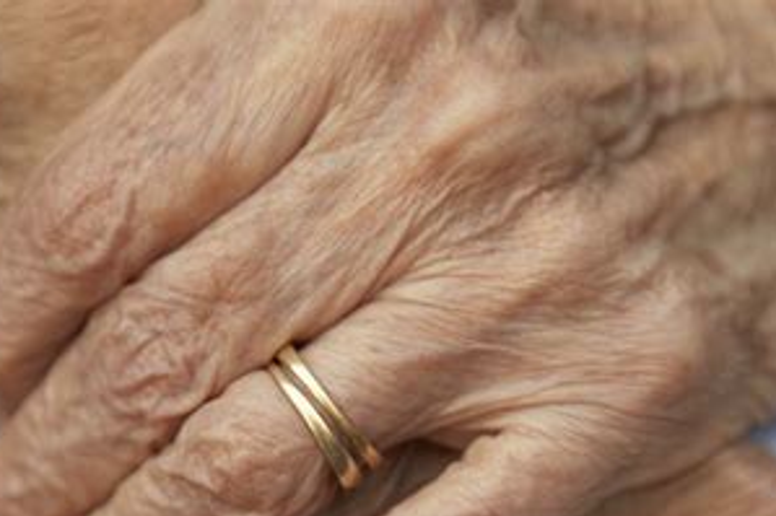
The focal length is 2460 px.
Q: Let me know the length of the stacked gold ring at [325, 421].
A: Approx. 20 mm
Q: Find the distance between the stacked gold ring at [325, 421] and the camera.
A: Approx. 329 mm
